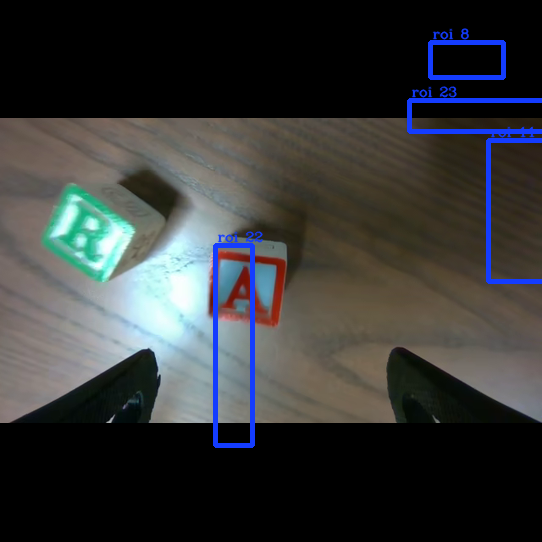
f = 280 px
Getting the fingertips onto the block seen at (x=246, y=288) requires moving 0.8 cm to the left, 2.1 cm up and 1.9 cm forward.
